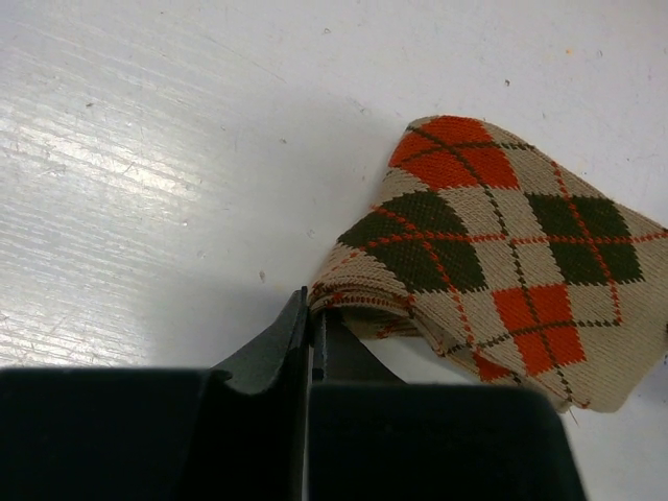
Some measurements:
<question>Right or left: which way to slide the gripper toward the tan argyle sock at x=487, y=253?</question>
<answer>Right</answer>
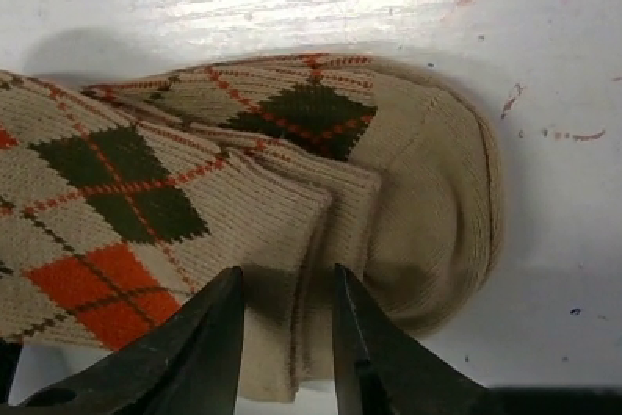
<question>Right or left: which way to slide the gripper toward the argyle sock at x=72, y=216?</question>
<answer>Left</answer>
